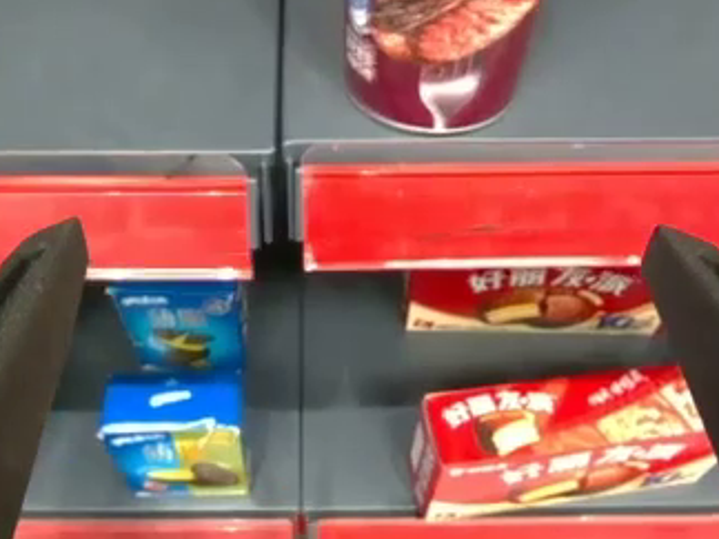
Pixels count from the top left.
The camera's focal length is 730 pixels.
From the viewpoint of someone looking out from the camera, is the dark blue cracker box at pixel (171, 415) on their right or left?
Left
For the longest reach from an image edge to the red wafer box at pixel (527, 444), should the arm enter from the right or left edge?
Left
